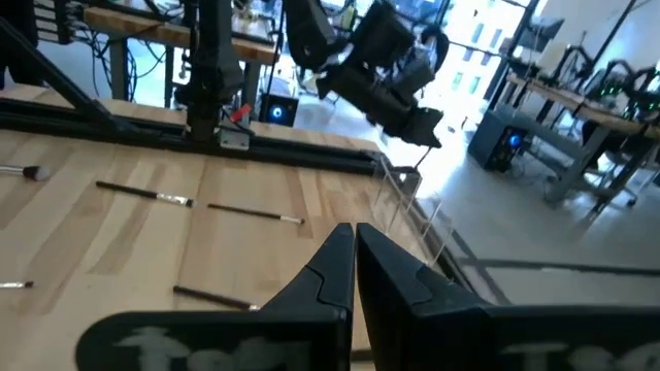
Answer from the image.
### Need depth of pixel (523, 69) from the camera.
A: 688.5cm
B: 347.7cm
B

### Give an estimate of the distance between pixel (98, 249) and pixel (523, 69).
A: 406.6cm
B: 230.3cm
A

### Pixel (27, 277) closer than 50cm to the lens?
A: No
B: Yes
B

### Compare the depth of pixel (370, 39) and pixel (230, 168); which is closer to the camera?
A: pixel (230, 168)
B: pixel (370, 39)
B

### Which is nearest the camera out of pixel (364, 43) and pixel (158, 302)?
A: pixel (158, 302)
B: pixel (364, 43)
A

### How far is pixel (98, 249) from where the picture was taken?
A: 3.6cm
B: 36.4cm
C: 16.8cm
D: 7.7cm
B

